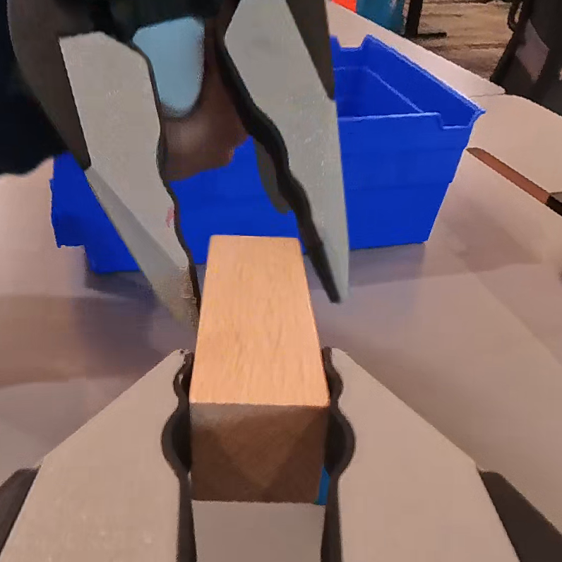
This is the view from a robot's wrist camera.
Answer this for the image: the arch block at pixel 256,377 closer to the camera than the point at 51,420?
yes
The point at 250,126 and the point at 542,251: which one is nearer to the camera?
the point at 250,126
How far into the scene is the point at 385,243, counting from the camera, in mm? No need to be exact.
473 mm
Tell me how far into the scene the point at 258,362 sits, measured from the camera. Measure in mm. No need to be exact.
125 mm
distance the arch block at pixel 256,377 and the point at 264,6
Measure in mm. No need to be exact.
137 mm
How far does the point at 264,6 lie from the point of view of this shot, in mm? No need to be exact.
208 mm
